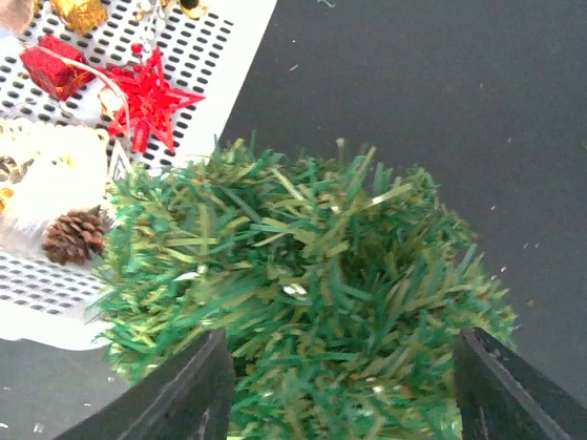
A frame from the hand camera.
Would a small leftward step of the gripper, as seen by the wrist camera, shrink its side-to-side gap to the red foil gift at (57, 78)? Yes
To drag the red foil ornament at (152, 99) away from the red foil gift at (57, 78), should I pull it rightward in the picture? Yes
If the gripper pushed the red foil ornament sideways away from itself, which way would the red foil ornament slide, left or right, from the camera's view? Left
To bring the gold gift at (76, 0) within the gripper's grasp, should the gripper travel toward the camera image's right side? No
